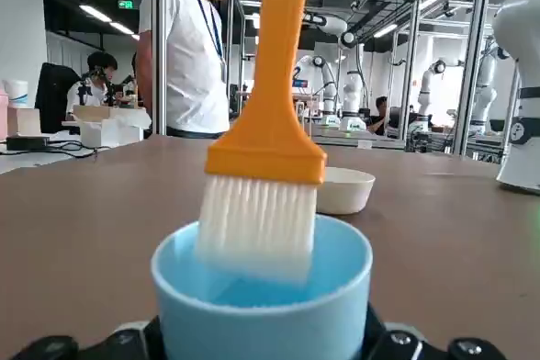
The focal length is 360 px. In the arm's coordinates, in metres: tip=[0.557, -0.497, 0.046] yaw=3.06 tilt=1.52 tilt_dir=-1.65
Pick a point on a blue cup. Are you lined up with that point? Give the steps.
Blue cup: at (263, 319)
Going straight down, the gripper lands: below the picture
Offset right in the picture ≈ 0.002 m
Offset up in the picture ≈ -0.070 m (measured in the arm's xy plane; from this camera angle, the point appears above the landing spot)
Picture right, in the arm's axes = (cos(yaw), sin(yaw)) = (cos(3.06), sin(3.06)) = (-0.997, 0.082)
Picture up, in the arm's axes = (-sin(yaw), cos(yaw)) = (-0.082, -0.997)
Move = offset right · picture right + offset up · picture up = 0.002 · (-0.997, 0.082) + (-0.070) · (-0.082, -0.997) = (0.004, 0.070) m
New position = tip + move = (0.557, -0.497) + (0.004, 0.070) = (0.561, -0.427) m
Distance to move = √(0.004² + 0.070²) = 0.070 m
Lined up (within 0.02 m)? 0.070 ≥ 0.02, so no
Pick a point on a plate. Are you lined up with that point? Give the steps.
Plate: at (343, 189)
Going straight down, the gripper lands: below the picture
Offset right in the picture ≈ 0.067 m
Offset up in the picture ≈ 0.297 m
Picture right, in the arm's axes = (cos(yaw), sin(yaw)) = (cos(3.06), sin(3.06)) = (-0.997, 0.082)
Picture up, in the arm's axes = (-sin(yaw), cos(yaw)) = (-0.082, -0.997)
Move = offset right · picture right + offset up · picture up = 0.067 · (-0.997, 0.082) + 0.297 · (-0.082, -0.997) = (-0.091, -0.291) m
New position = tip + move = (0.557, -0.497) + (-0.091, -0.291) = (0.466, -0.788) m
Distance to move = √((-0.091)² + (-0.291)²) = 0.305 m
Lined up (within 0.02 m)? 0.305 ≥ 0.02, so no
